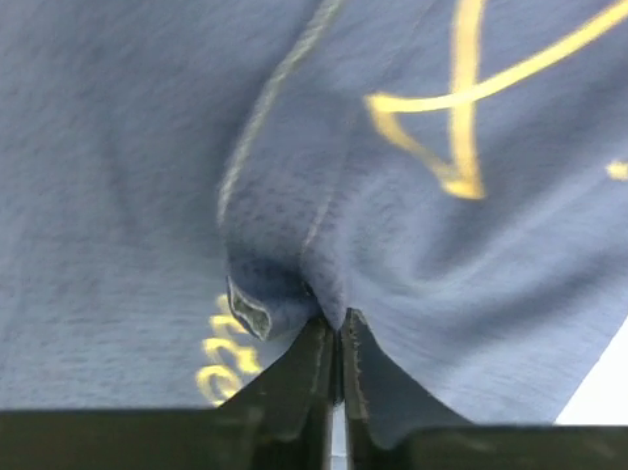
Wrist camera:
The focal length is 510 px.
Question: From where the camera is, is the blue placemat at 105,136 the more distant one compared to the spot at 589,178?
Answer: no

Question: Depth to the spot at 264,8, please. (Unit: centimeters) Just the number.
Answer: 13.7

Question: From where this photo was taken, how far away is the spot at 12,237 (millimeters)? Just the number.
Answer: 136

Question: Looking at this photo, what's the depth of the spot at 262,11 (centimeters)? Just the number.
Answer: 13.7

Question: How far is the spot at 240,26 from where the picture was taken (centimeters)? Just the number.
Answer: 13.7

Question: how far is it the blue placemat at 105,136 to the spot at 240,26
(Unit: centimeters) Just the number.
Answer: 4.5

